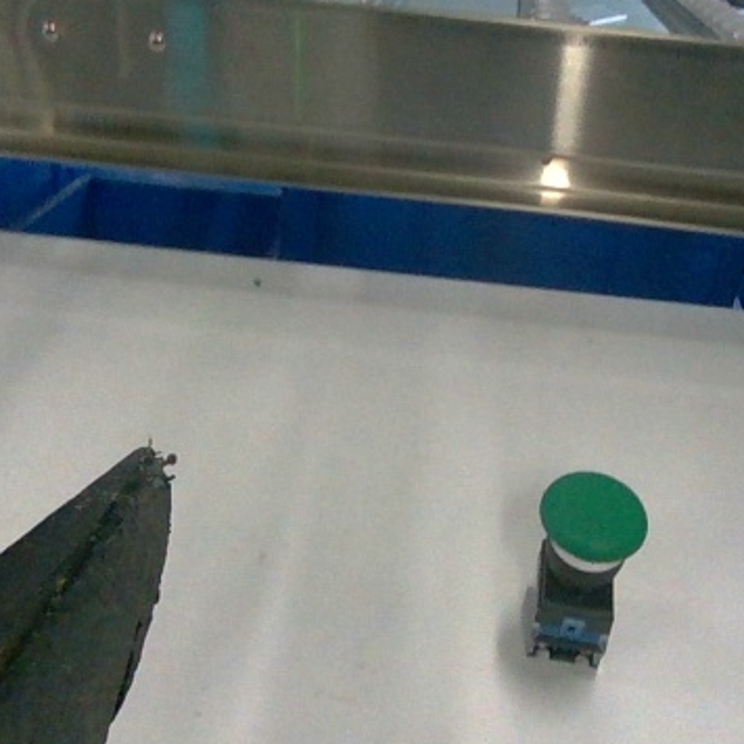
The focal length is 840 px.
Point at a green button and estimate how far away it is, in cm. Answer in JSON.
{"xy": [594, 515], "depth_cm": 29.4}
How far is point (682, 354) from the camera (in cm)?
49.3
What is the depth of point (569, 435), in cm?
43.1
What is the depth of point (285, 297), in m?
0.51
